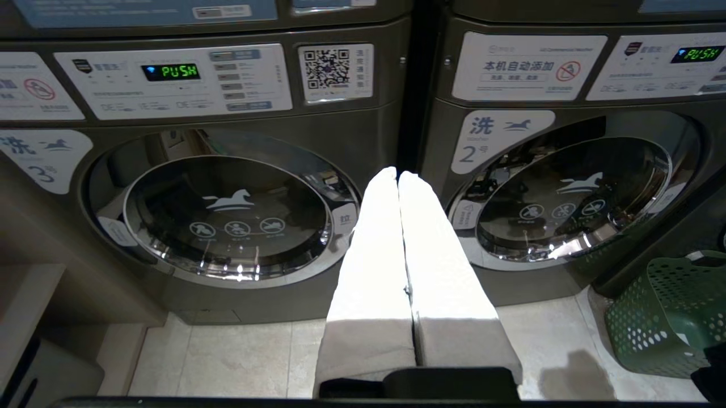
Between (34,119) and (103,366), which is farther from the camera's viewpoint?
(103,366)

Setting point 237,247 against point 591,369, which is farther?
point 591,369

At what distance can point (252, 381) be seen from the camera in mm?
1145

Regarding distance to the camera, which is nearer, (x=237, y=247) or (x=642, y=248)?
(x=237, y=247)

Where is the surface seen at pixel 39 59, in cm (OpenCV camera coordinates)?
(-40.6, -18.7, 46.5)

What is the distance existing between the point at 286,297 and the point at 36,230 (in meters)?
0.597

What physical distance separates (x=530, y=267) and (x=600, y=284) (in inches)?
18.19

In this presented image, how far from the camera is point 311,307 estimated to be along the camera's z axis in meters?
1.161

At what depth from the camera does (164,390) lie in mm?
1111

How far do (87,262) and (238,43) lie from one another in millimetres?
736

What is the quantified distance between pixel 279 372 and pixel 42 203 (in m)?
0.773

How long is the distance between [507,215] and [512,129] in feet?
0.944

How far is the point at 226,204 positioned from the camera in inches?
29.55

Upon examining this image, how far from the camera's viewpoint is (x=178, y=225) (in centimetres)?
79.8

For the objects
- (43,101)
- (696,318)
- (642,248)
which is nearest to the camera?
(43,101)

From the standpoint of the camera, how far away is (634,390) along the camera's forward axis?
3.708 feet

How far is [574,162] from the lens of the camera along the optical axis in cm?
73.2

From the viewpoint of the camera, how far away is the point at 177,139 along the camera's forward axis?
59.3 centimetres

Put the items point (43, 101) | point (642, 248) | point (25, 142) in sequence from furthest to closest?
point (642, 248)
point (25, 142)
point (43, 101)

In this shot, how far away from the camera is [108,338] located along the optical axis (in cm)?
117.8

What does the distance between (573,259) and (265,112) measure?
88.3cm

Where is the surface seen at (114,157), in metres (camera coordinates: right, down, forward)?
(-0.413, -0.085, 0.613)

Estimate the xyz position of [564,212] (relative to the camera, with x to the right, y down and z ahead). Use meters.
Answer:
(0.462, 0.008, 0.860)
